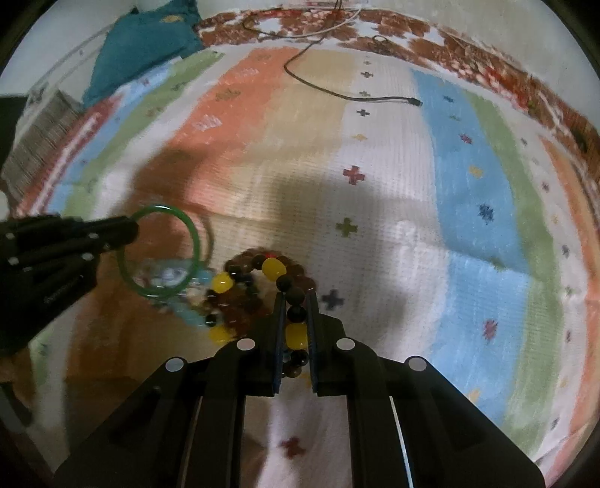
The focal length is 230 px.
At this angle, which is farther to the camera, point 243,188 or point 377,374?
point 243,188

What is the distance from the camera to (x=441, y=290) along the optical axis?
5.74 inches

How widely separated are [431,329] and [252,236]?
0.153 metres

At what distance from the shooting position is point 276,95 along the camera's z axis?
10.11 inches

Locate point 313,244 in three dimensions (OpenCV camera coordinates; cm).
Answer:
(1.1, -0.1, 17.3)

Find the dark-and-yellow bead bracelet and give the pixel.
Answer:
[274, 268]

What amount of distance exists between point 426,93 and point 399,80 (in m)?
0.049

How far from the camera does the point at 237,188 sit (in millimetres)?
198

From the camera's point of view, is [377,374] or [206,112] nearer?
[377,374]

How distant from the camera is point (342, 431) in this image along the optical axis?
11.6 centimetres

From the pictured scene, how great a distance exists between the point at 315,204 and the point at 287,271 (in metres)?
0.062

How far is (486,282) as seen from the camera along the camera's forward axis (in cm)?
14.3

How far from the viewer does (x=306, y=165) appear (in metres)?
0.202

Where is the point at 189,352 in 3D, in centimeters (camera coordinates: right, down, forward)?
(-8.2, 7.9, 14.5)

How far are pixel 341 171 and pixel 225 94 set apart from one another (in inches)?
8.65

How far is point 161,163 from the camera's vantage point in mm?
217

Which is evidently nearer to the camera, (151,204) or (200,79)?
(151,204)

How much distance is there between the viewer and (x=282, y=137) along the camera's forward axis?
22.2 centimetres
